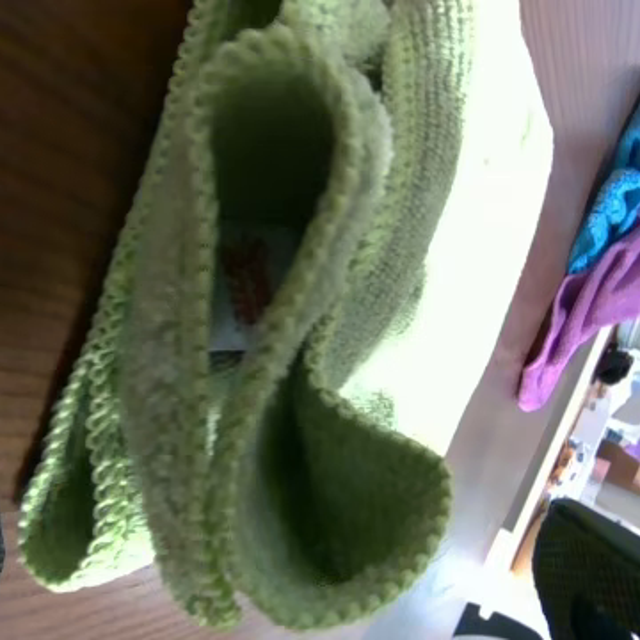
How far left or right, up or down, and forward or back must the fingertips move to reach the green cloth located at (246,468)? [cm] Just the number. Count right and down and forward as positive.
[-0.1, -2.4, -1.4]
